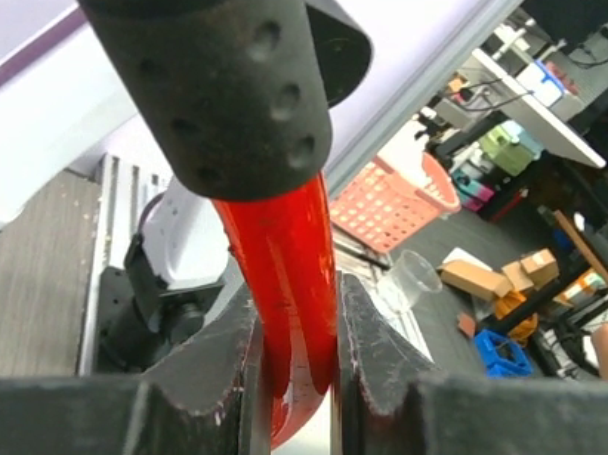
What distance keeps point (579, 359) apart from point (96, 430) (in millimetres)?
3999

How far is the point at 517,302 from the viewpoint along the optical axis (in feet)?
11.670

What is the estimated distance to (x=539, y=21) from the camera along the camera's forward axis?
0.889 metres

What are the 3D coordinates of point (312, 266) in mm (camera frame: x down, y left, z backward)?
(6, -1, -86)

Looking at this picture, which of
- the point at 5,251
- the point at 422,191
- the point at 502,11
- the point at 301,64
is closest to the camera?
the point at 301,64

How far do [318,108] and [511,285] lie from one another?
3836mm

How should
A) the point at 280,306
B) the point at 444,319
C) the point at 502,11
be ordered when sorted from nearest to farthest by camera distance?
1. the point at 280,306
2. the point at 502,11
3. the point at 444,319

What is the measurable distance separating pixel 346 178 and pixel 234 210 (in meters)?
0.797

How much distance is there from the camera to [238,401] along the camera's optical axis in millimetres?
70

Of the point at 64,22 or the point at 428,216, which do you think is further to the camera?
the point at 428,216

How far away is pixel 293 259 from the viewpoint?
82 millimetres

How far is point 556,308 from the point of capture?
3745 mm

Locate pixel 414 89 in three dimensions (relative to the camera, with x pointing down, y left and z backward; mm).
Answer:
(-188, -151, -786)

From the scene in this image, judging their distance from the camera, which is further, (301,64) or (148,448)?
(301,64)

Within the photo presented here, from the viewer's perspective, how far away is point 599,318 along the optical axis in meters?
3.636

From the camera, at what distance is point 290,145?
66 mm

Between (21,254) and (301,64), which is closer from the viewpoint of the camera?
(301,64)

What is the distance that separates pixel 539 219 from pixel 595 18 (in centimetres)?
464.0

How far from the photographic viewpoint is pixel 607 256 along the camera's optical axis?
2.789 metres

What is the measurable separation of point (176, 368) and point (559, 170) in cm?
488.8

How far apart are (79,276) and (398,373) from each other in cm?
58.4

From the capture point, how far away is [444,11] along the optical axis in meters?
0.745

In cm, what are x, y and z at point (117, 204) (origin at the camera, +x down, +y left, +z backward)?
(-2.9, 23.5, -73.3)
